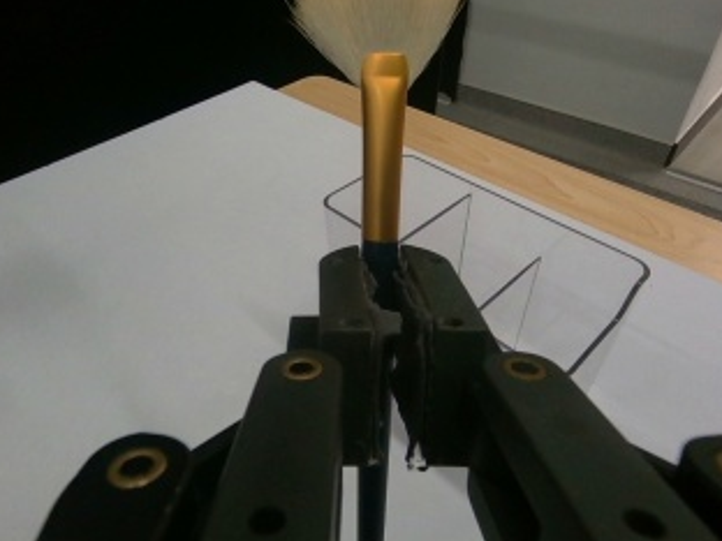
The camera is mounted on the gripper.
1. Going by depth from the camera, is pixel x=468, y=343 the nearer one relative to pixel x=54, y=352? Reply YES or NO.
YES
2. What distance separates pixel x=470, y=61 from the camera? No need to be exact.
Seen from the camera, pixel x=470, y=61 lies at a depth of 179 cm.
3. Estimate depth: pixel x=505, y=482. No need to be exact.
From where the picture was taken, pixel x=505, y=482 is about 7 cm away.
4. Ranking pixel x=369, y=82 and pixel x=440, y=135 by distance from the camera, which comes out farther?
Of pixel x=369, y=82 and pixel x=440, y=135, the more remote from the camera is pixel x=440, y=135.
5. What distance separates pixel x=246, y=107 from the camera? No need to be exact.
Pixel x=246, y=107 sits 53 cm from the camera.
